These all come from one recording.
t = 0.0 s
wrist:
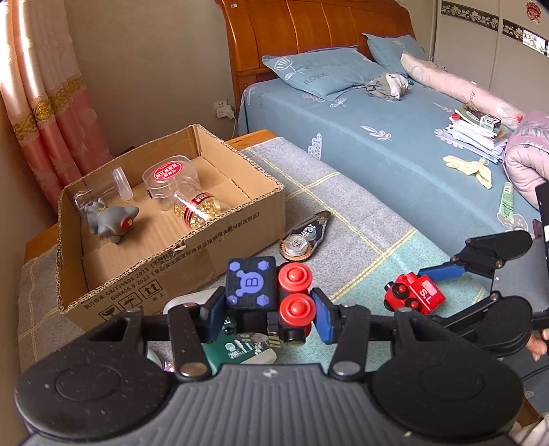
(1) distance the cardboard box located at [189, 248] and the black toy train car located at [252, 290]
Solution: around 11.0 cm
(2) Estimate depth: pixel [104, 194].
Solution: around 35.2 cm
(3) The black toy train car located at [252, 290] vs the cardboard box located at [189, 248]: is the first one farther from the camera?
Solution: no
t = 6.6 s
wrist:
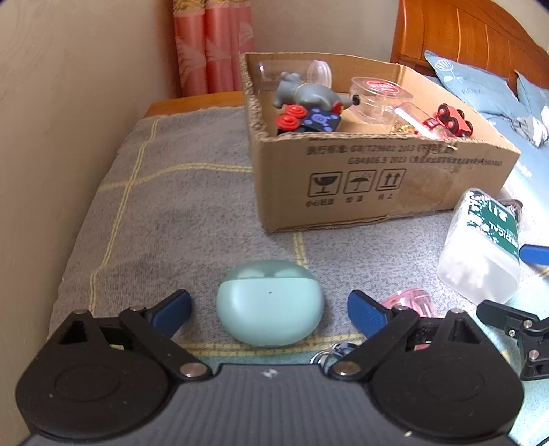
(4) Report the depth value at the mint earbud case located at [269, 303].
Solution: around 12.6 cm
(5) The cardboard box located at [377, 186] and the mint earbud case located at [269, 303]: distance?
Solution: around 10.4 cm
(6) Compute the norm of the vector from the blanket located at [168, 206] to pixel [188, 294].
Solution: around 8.6 cm
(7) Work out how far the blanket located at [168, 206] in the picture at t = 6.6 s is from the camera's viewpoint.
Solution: around 19.7 cm
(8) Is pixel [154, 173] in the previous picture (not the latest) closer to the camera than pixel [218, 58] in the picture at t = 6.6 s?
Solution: yes
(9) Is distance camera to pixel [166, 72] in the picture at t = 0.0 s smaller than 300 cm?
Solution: yes
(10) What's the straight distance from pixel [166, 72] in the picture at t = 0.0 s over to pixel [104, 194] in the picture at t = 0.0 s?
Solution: around 102.6 cm
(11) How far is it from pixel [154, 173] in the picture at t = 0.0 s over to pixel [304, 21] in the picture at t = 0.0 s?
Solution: around 134.8 cm
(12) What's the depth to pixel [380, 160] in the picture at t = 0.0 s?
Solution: around 69.2 cm
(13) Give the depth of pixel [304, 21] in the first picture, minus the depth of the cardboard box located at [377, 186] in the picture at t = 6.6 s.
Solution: 95.2 cm
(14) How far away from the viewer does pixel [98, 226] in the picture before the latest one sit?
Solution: around 27.2 cm
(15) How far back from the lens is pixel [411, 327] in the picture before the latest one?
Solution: around 7.4 cm
